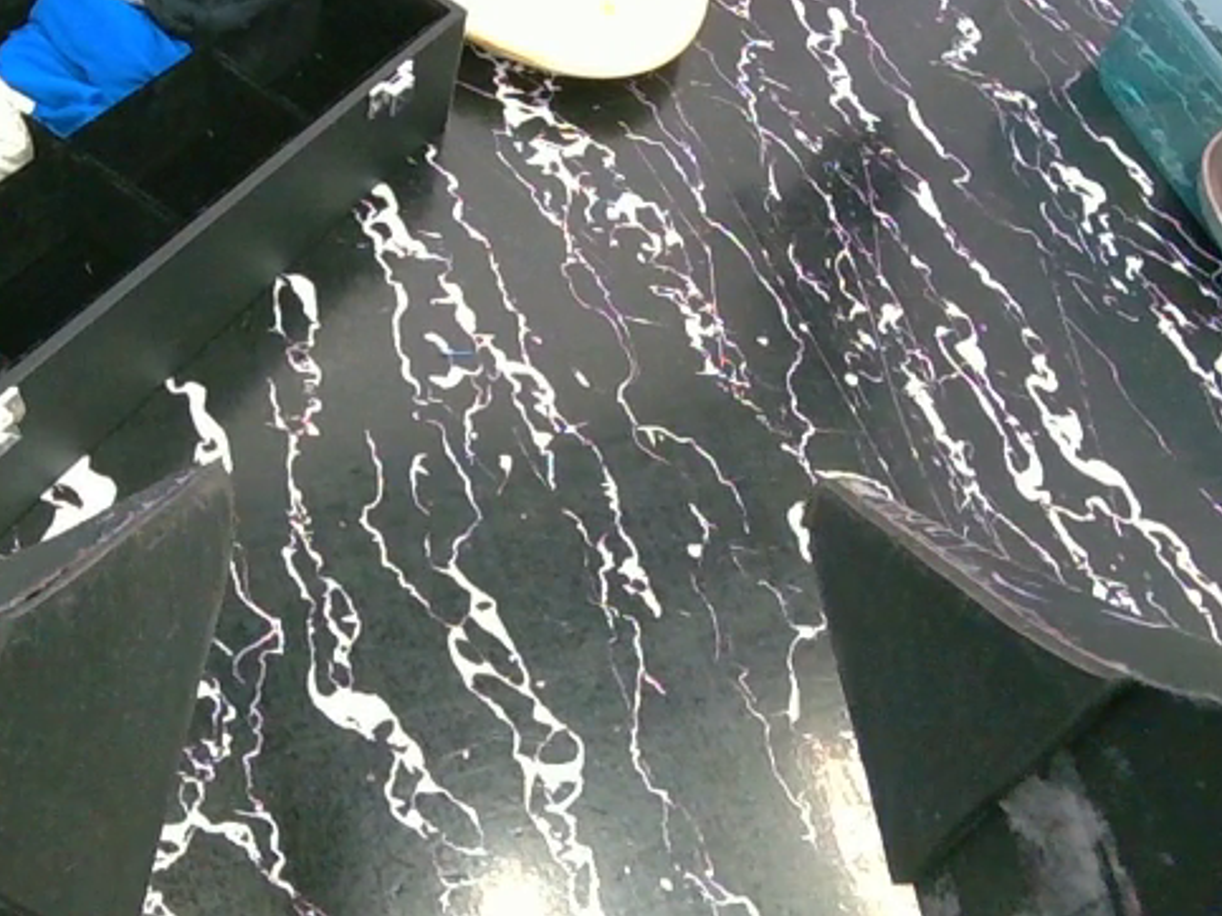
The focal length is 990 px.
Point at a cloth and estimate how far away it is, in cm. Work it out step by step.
Position in the image: (87, 49)
Edges: (38, 117), (129, 5)
Size in the image = sqrt((129 - 38)**2 + (117 - 5)**2) = 144 px
Real size ~ 6.5 cm
Depth = focal length * real size / size in the image = 990 * 6.5 / 144 = 44.7 cm
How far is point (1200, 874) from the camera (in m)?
0.064
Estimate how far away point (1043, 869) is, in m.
0.082
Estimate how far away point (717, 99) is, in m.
0.591
